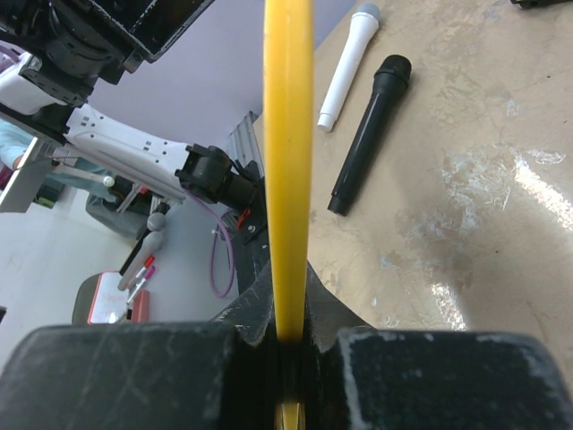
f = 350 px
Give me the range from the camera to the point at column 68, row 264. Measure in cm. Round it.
250 cm, roughly.
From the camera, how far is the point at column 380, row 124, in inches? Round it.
It's about 19 in away.
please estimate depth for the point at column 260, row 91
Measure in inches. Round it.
Approximately 33 in.
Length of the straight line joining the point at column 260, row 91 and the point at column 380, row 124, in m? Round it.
Just about 0.45 m.
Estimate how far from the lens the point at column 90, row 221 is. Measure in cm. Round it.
I'd say 276 cm.
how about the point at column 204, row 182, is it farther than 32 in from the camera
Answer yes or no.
No
